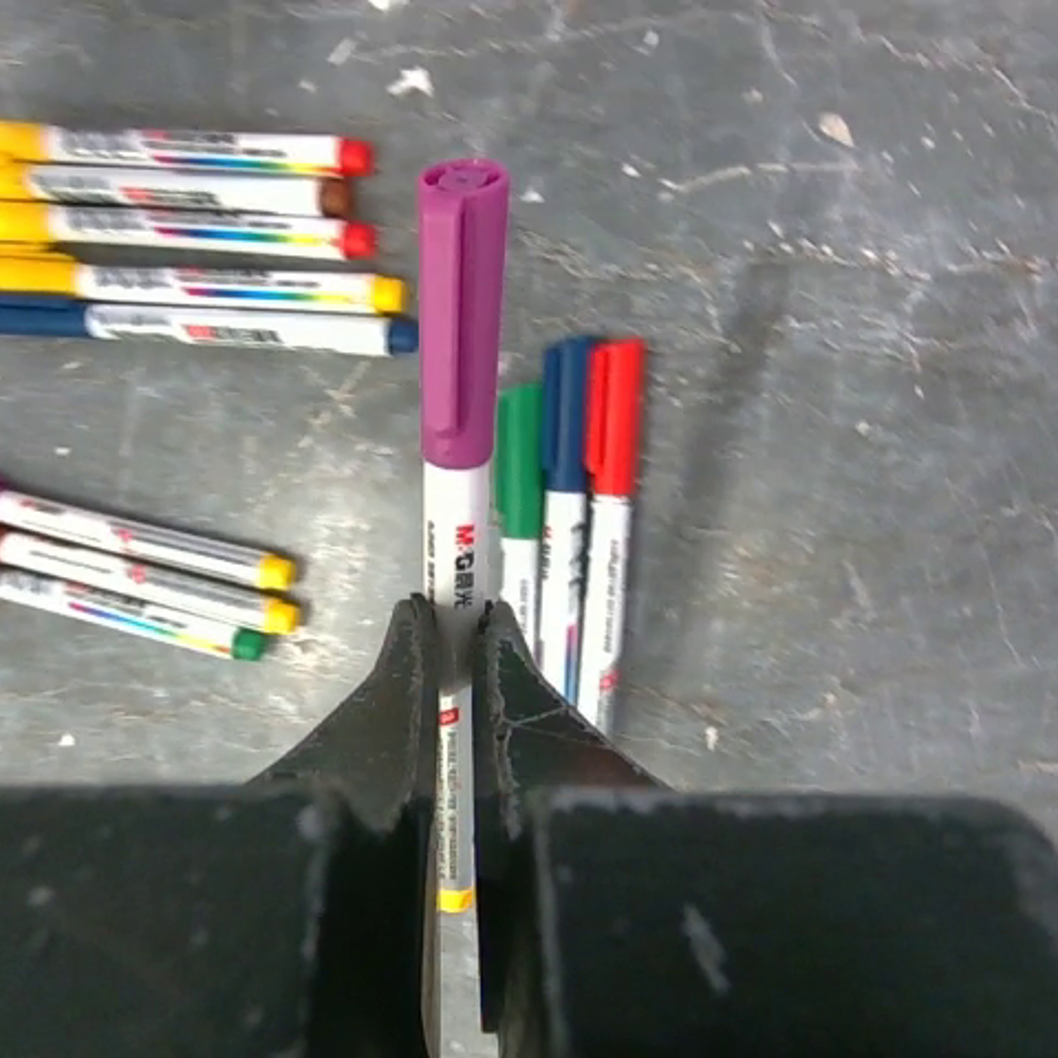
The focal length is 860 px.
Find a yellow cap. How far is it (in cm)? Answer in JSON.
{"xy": [18, 142], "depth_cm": 25.0}
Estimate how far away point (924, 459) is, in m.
0.22
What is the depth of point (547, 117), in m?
0.23
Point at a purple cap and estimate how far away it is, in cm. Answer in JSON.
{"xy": [463, 197], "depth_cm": 10.6}
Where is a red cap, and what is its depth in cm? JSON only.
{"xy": [616, 369], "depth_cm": 22.1}
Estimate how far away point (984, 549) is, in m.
0.22
